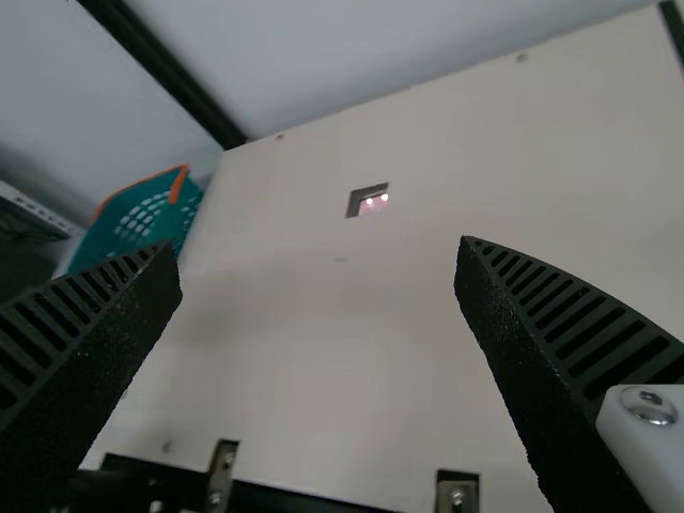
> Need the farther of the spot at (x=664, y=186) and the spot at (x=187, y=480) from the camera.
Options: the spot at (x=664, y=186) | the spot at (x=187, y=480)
the spot at (x=187, y=480)
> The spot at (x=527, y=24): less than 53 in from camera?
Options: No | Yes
Yes
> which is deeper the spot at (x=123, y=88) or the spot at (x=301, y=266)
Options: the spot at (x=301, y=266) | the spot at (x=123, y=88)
the spot at (x=123, y=88)
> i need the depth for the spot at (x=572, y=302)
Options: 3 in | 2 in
3 in
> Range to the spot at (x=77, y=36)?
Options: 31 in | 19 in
31 in
